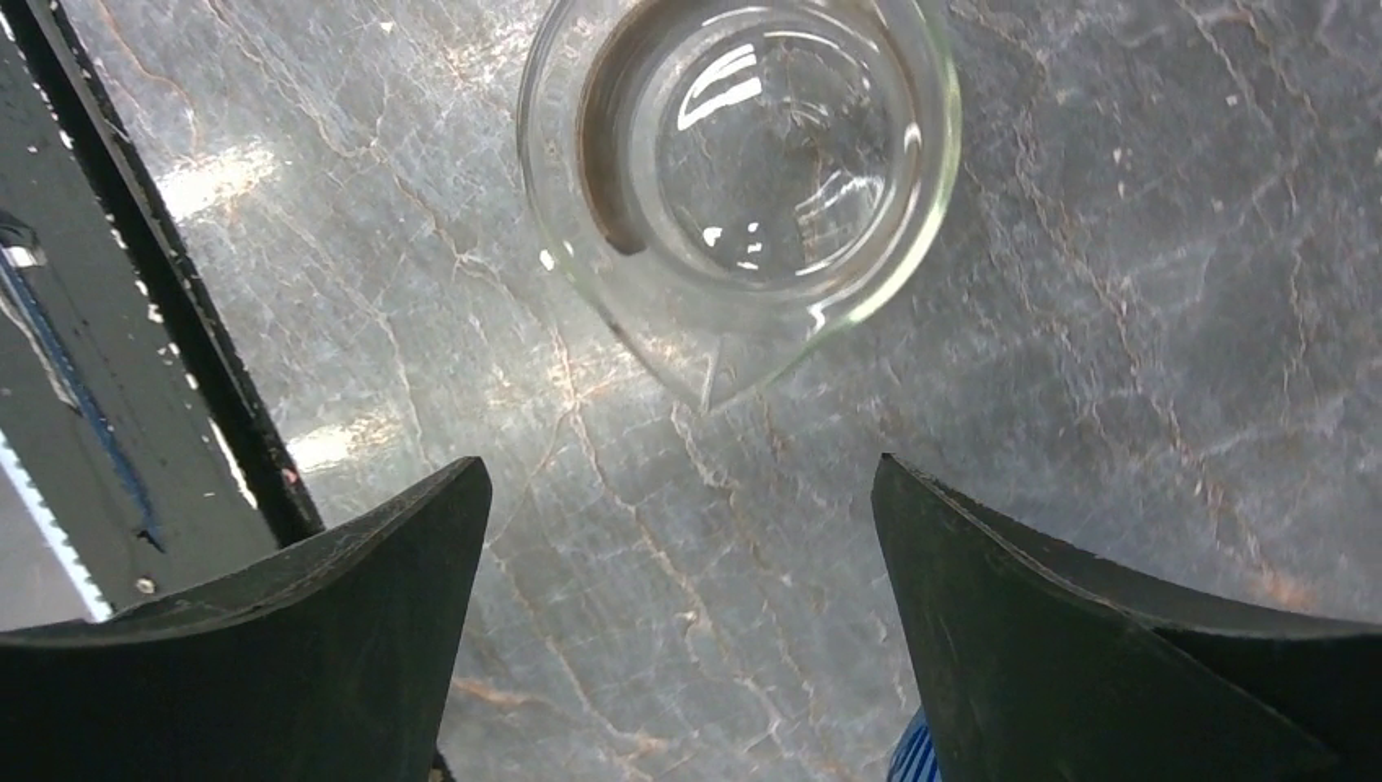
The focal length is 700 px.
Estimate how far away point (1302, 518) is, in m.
0.242
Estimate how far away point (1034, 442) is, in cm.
25.1
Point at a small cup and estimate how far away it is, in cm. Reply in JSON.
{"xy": [740, 126], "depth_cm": 23.7}
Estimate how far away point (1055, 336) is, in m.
0.239
